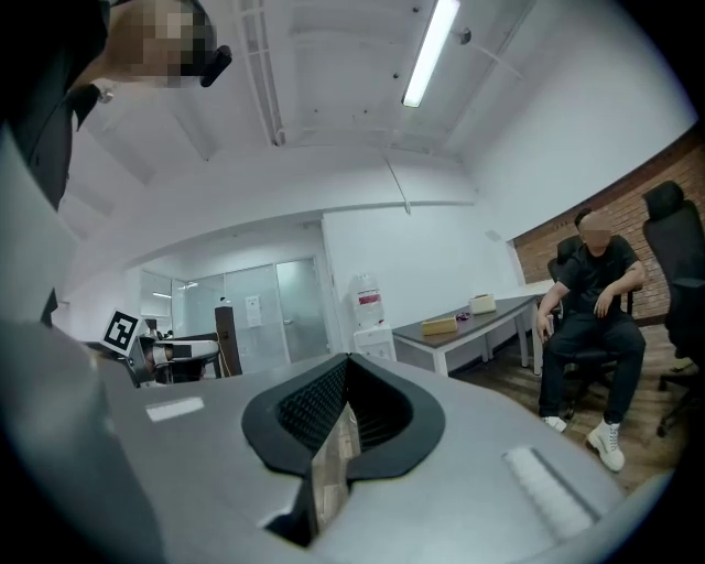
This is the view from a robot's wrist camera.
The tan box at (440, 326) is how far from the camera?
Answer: 1.00 m.
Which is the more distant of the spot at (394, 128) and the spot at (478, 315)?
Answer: The spot at (394, 128).
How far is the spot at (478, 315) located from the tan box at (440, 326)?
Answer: 0.44 m.
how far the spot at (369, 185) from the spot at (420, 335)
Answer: 1.75 m.
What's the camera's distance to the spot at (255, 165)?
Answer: 1.76 m.
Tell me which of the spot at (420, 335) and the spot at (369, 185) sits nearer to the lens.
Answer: The spot at (420, 335).
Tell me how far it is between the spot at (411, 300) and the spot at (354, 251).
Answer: 0.79 m.
